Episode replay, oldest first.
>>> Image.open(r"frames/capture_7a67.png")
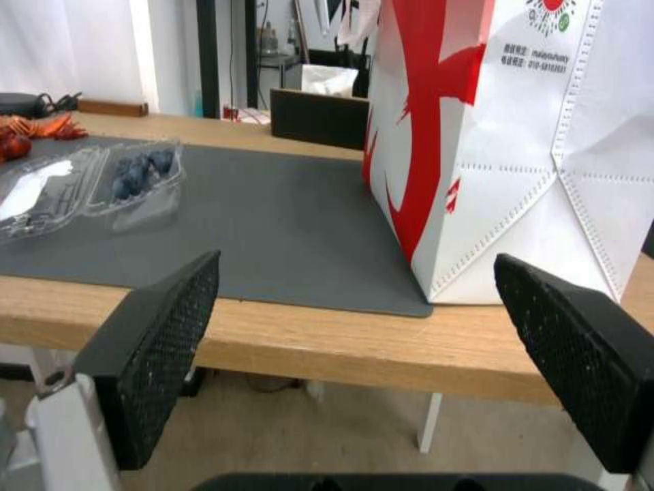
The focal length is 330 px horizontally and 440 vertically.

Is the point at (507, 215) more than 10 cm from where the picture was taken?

Yes

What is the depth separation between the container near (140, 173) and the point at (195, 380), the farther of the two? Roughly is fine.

About 75 cm

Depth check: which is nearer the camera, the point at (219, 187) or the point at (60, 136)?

The point at (219, 187)

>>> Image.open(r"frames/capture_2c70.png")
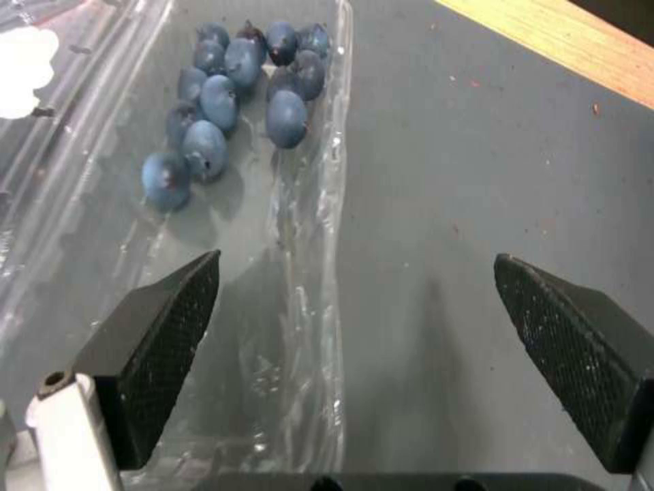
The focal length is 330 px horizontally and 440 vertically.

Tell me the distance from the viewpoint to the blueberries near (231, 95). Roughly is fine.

About 17 cm

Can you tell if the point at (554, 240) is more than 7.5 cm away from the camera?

Yes

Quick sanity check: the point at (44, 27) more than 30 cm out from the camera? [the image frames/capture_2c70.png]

No

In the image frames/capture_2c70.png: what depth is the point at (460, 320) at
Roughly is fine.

About 15 cm

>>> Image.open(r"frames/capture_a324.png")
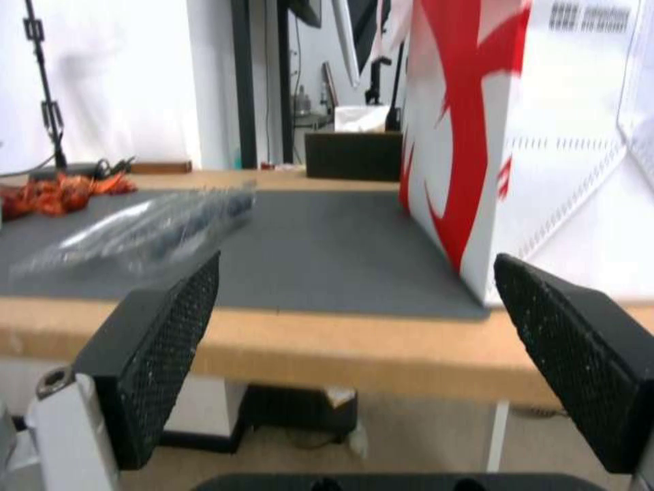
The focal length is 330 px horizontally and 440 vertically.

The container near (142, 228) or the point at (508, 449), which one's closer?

The container near (142, 228)

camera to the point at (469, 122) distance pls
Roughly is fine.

About 27 cm

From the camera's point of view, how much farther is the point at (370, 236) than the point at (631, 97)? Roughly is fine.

About 18 cm

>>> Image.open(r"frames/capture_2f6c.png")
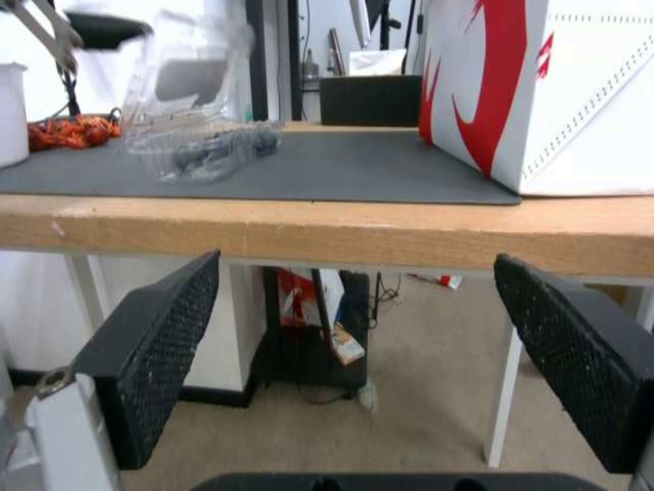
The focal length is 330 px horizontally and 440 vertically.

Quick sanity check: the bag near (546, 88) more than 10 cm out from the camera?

Yes

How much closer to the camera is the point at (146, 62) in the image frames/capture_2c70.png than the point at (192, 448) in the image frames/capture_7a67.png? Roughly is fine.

83 cm

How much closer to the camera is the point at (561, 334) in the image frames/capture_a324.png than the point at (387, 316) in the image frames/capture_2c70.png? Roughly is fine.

6 cm

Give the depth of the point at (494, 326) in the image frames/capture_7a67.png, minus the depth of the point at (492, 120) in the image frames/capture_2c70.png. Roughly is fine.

7 cm

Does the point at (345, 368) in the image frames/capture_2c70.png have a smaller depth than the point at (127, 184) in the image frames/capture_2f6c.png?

Yes

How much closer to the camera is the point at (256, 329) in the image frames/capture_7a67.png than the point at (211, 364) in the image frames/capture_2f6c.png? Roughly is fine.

89 cm

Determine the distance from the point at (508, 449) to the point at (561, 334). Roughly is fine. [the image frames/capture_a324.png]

About 129 cm

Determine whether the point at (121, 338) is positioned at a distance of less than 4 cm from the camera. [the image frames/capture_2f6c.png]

No

